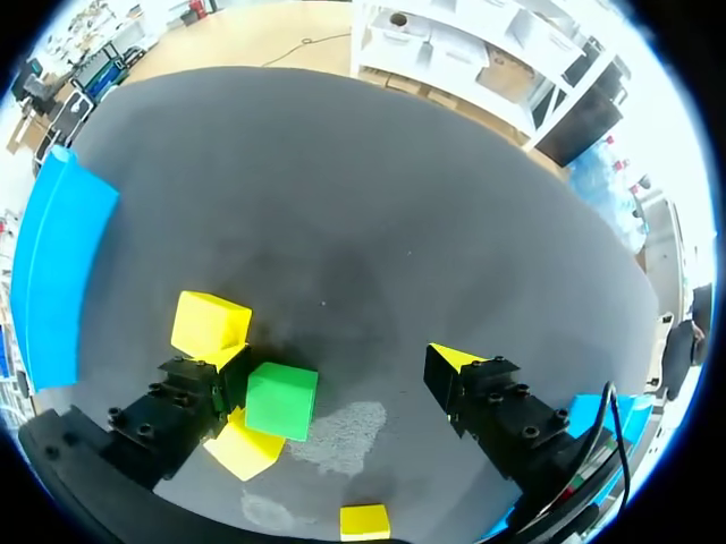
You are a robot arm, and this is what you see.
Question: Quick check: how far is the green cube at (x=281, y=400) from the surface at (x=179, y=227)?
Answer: approximately 12.6 cm

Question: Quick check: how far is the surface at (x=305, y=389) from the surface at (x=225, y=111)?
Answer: approximately 20.8 cm

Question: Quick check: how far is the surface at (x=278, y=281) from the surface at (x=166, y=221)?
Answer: approximately 9.9 cm

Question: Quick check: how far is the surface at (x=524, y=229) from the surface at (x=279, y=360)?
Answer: approximately 17.8 cm

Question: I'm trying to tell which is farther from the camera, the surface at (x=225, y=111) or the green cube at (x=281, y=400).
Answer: the surface at (x=225, y=111)

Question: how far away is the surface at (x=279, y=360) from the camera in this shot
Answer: approximately 11.7 cm

